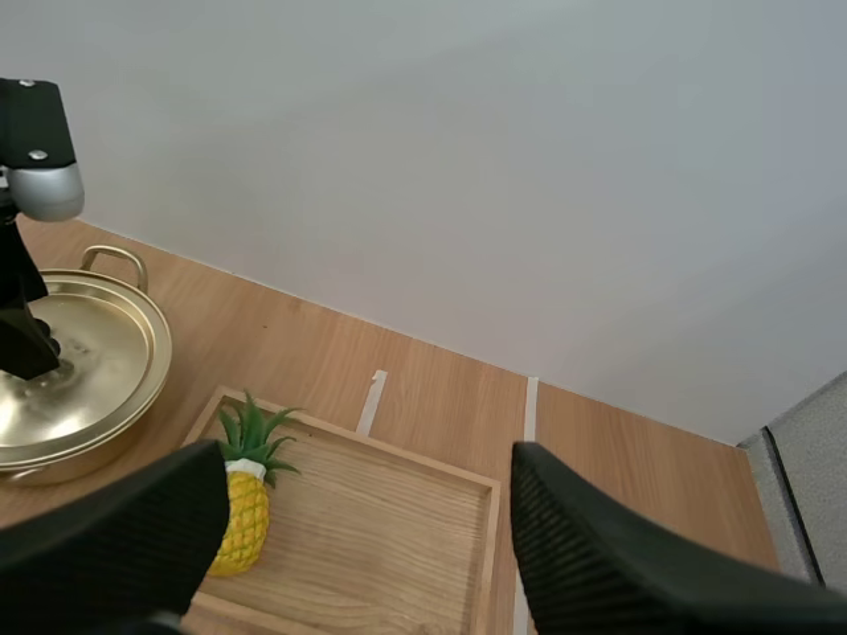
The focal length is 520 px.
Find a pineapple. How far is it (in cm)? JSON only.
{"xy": [248, 453], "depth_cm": 37.2}
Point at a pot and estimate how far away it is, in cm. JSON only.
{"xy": [69, 417], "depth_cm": 33.9}
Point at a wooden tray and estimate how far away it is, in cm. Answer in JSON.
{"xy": [384, 532], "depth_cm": 40.9}
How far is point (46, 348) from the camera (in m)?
0.334
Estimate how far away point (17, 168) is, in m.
0.231
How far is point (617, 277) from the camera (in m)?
0.459
